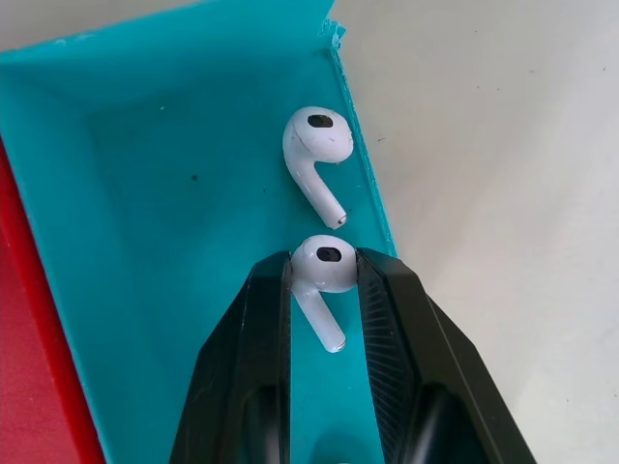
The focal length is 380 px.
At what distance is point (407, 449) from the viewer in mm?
64

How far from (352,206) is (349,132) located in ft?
0.08

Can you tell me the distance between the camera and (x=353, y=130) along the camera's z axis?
0.13 m

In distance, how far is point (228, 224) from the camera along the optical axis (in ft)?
0.41

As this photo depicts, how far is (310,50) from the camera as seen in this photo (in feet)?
0.41

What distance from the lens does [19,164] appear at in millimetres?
88

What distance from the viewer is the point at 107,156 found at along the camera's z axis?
0.403 ft

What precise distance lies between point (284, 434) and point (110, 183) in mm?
97

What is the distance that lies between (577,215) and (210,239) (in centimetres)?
14.3

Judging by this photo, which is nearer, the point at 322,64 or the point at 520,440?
the point at 520,440

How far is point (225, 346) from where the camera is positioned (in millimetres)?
66

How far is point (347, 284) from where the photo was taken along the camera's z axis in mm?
99

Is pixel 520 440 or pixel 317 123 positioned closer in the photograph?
pixel 520 440

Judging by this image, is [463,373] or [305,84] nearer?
[463,373]

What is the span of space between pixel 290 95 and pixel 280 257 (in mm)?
62

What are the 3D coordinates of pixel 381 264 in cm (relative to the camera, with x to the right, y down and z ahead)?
(1.7, 0.7, 8.3)

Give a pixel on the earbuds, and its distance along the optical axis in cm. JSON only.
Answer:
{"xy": [323, 263], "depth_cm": 9.7}

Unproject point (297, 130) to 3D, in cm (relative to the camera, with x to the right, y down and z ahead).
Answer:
(-0.2, -3.0, 11.3)
